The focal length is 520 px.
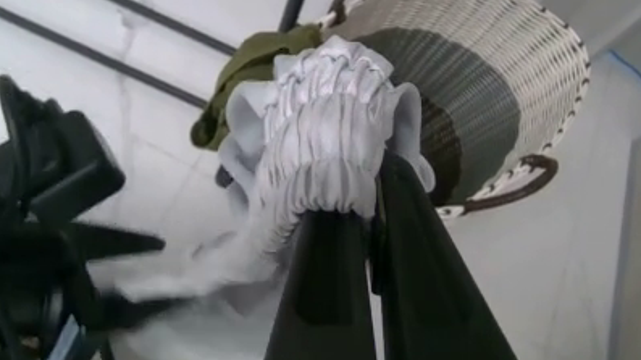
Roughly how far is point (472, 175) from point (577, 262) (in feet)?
1.470

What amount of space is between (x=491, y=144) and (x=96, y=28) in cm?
82.6

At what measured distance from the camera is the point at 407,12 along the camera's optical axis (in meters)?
0.812

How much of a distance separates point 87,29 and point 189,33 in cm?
20.6

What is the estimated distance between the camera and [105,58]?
1.060 metres

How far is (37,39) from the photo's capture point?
1048 mm

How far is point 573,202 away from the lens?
124.4 cm

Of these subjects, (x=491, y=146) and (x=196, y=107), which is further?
(x=196, y=107)

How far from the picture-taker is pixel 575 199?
1.247 metres

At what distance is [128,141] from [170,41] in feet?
0.804

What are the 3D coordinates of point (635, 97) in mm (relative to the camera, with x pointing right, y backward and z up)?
(845, -1399, 221)

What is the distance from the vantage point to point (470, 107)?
988mm

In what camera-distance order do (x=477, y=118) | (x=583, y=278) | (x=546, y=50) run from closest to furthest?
1. (x=546, y=50)
2. (x=477, y=118)
3. (x=583, y=278)

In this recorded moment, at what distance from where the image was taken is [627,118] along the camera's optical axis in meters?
1.370

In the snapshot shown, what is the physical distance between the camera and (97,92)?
3.412 ft

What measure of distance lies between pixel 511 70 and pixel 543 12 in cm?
12.5

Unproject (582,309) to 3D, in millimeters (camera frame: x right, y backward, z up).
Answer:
(579, -1156, -286)

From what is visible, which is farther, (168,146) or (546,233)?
(546,233)

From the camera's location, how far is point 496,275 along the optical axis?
1.129m

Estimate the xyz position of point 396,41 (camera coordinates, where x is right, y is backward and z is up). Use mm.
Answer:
(128, -883, 234)

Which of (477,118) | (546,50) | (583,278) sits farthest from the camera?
(583,278)

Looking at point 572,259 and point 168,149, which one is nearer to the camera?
point 168,149

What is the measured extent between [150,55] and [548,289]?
994 millimetres
